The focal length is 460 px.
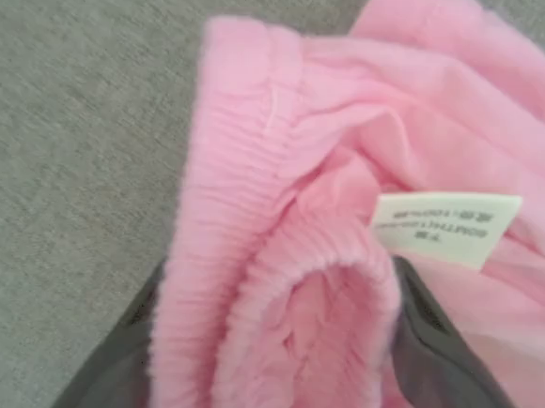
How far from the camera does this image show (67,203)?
5.02 inches

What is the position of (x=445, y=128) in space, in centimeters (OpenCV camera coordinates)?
(3.9, -1.7, 10.5)

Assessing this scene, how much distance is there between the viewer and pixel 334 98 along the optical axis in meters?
0.101

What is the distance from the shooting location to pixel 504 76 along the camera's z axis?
0.106 m

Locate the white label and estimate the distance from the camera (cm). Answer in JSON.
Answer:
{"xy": [445, 228], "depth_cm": 10.9}

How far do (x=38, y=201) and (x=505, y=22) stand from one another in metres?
0.127

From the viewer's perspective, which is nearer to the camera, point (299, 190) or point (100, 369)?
point (100, 369)

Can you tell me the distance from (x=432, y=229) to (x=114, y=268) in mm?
84

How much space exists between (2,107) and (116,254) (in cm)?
5.1

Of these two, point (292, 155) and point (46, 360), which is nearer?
point (292, 155)

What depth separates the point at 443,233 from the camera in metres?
0.109

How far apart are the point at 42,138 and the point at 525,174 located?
0.121 m

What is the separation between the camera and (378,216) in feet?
0.354

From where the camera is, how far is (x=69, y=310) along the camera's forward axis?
0.435 ft

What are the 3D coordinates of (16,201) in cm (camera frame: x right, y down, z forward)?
(-7.2, -0.1, 13.0)

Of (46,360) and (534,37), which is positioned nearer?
(534,37)

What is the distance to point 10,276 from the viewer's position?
134mm

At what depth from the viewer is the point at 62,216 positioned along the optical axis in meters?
0.128
